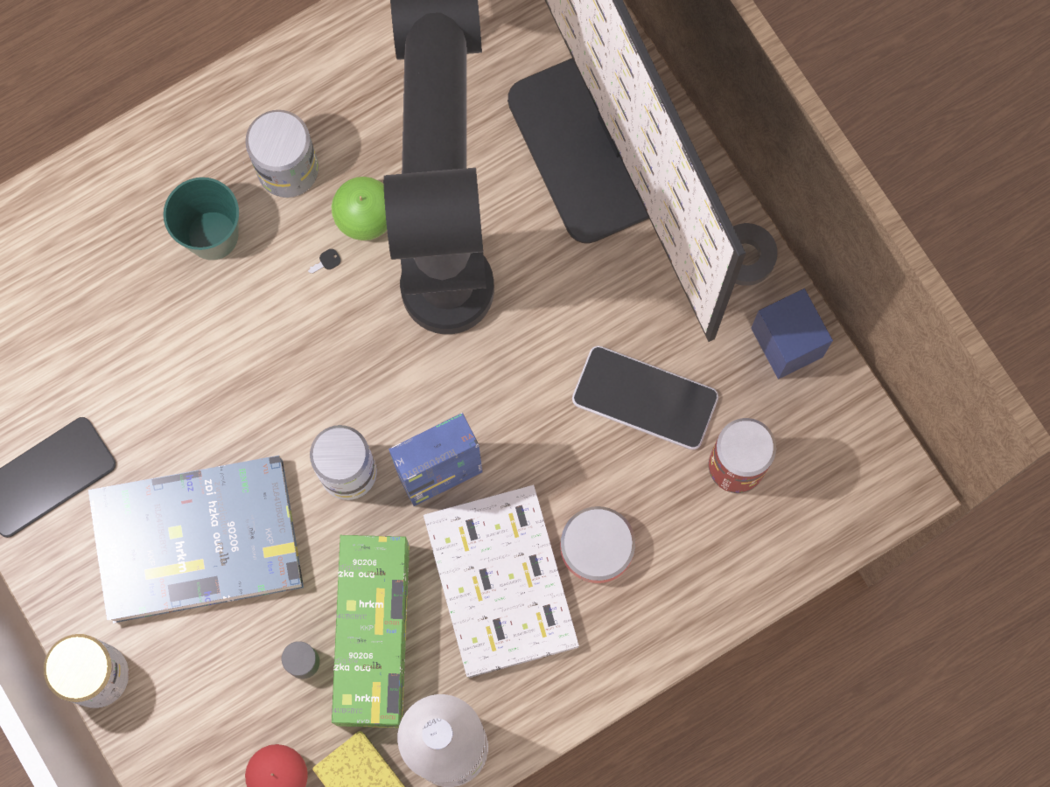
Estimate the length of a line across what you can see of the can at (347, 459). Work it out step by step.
Actual size ≈ 6.3 cm
Endpoints: (317, 475), (369, 449)
Size in the image = sqrt((369 - 317)^2 + (475 - 449)^2) = 58 px
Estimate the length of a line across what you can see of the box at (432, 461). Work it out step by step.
Actual size ≈ 9.1 cm
Endpoints: (400, 478), (476, 440)
Size in the image = sqrt((476 - 400)^2 + (478 - 440)^2) = 85 px
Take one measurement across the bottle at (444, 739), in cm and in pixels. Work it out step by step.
Actual size ≈ 8.6 cm
Endpoints: (404, 760), (480, 722)
Size in the image = sqrt((480 - 404)^2 + (760 - 722)^2) = 85 px
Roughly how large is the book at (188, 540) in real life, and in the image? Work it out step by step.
Actual size ≈ 22.4 cm
Endpoints: (98, 557), (292, 521)
Size in the image = sqrt((292 - 98)^2 + (557 - 521)^2) = 197 px
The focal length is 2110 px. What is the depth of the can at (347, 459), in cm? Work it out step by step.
Distance from the camera = focal length * actual size / size in the image = 2110 * 6.3 / 58 = 229.2 cm
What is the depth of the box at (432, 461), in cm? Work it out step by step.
Distance from the camera = focal length * actual size / size in the image = 2110 * 9.1 / 85 = 225.9 cm
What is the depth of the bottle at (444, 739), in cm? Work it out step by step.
Distance from the camera = focal length * actual size / size in the image = 2110 * 8.6 / 85 = 213.5 cm
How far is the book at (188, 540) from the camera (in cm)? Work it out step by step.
Distance from the camera = focal length * actual size / size in the image = 2110 * 22.4 / 197 = 239.9 cm
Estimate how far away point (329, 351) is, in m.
2.483
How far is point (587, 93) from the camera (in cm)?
253.8
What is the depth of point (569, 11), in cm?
236.1
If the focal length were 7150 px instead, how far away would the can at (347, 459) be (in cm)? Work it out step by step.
Distance from the camera = focal length * actual size / size in the image = 7150 * 6.3 / 58 = 776.6 cm
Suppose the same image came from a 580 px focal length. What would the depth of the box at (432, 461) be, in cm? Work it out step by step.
Distance from the camera = focal length * actual size / size in the image = 580 * 9.1 / 85 = 62.1 cm
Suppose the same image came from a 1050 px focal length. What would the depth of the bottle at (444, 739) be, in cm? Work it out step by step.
Distance from the camera = focal length * actual size / size in the image = 1050 * 8.6 / 85 = 106.2 cm
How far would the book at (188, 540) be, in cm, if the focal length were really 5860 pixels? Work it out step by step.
Distance from the camera = focal length * actual size / size in the image = 5860 * 22.4 / 197 = 666.3 cm
